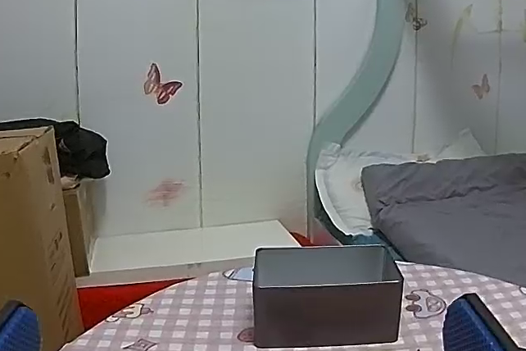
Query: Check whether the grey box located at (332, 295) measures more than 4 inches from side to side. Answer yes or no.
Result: Yes.
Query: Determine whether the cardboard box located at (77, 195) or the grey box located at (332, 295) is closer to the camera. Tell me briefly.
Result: That would be the grey box.
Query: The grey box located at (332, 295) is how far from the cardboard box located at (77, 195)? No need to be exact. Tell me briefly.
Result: 41 inches or so.
